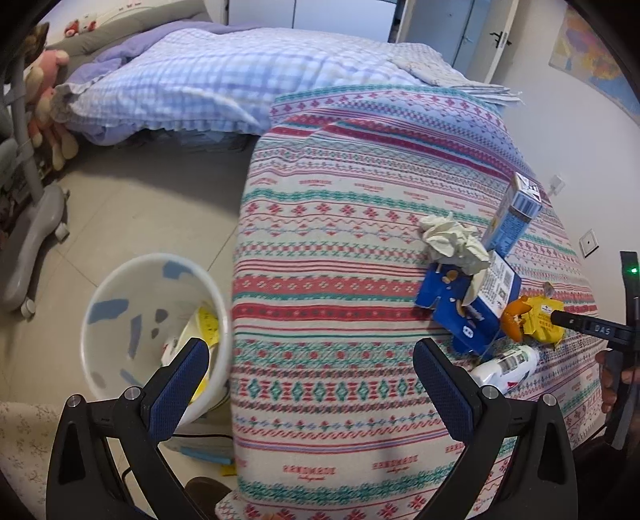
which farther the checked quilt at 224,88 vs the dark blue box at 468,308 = The checked quilt
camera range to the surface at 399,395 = 17.4 centimeters
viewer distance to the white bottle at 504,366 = 15.8 centimeters
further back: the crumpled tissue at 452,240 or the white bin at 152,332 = The white bin
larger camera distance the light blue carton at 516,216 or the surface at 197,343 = The light blue carton at 516,216
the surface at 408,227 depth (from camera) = 26.6 centimeters
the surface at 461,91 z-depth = 27.8 centimeters
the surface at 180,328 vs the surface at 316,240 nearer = The surface at 316,240
